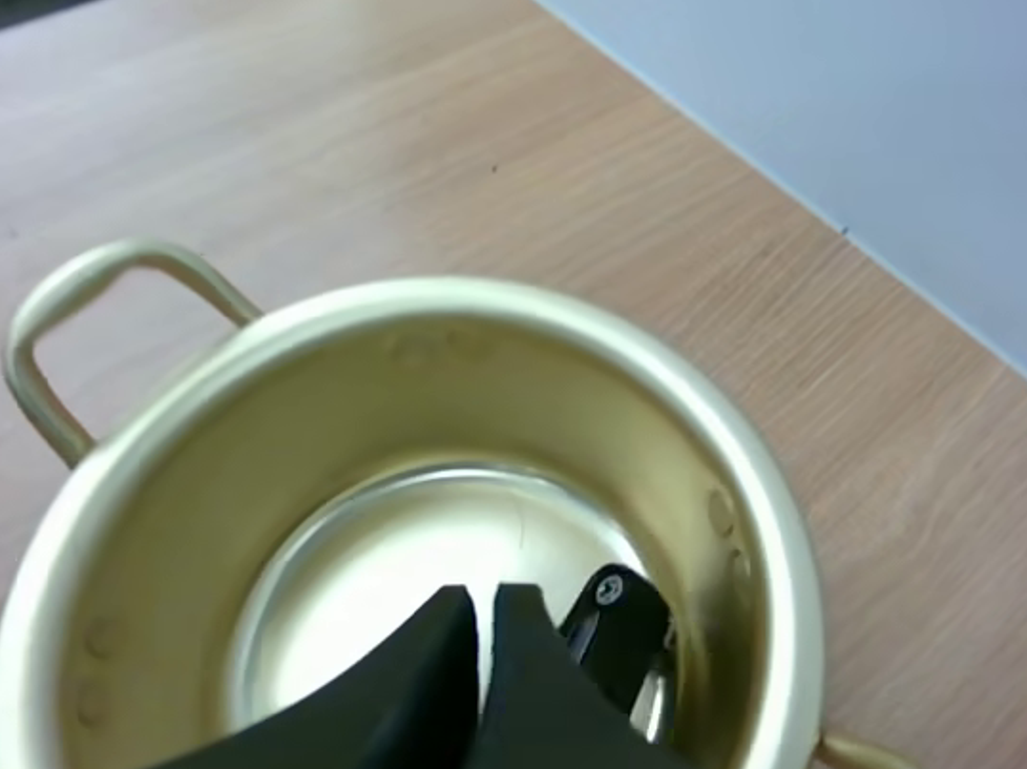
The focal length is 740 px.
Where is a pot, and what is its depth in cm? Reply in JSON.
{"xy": [386, 441], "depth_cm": 21.0}
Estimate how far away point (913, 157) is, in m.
0.258
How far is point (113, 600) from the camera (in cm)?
16.1
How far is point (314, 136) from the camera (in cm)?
32.8
